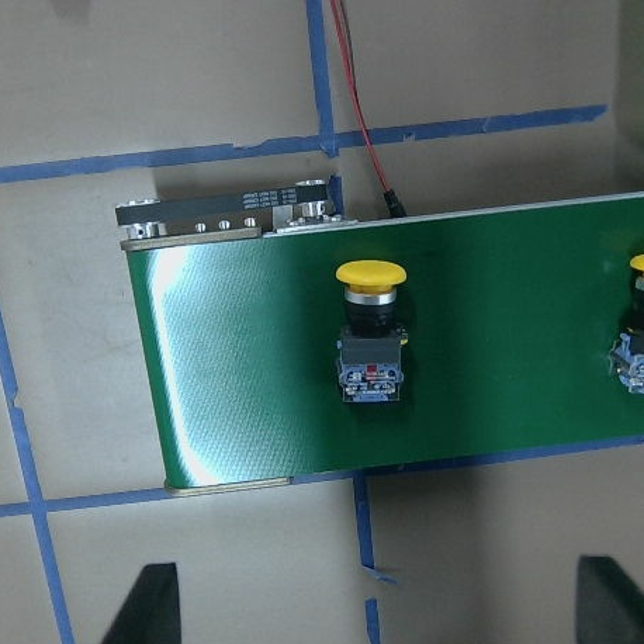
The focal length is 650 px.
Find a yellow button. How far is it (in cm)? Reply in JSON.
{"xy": [371, 277], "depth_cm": 35.5}
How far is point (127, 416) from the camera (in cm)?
46.8
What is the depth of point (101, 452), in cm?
47.4
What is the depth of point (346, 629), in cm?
52.2
